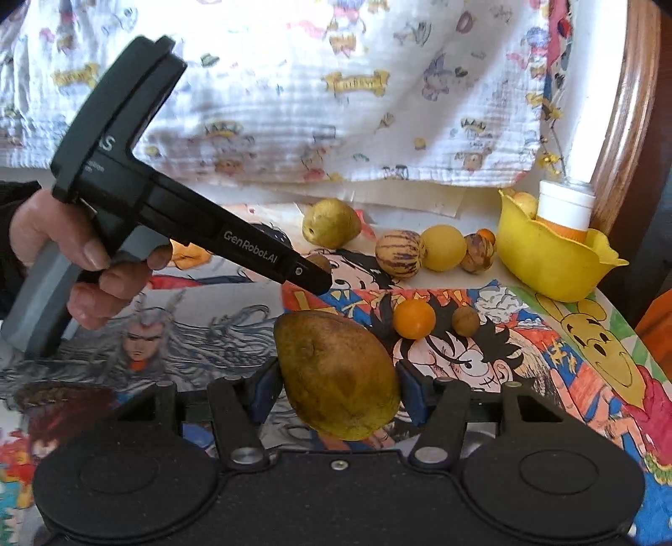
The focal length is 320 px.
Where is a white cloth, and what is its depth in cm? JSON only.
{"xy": [290, 90], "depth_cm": 25.3}
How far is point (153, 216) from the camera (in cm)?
11.4
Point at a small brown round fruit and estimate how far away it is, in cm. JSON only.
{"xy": [465, 317], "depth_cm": 26.8}
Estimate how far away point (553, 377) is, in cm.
23.3
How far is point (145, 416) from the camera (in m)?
0.070
